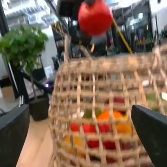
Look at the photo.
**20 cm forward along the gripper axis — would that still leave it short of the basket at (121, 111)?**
no

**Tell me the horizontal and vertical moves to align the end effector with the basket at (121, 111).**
right 7 cm, then down 7 cm

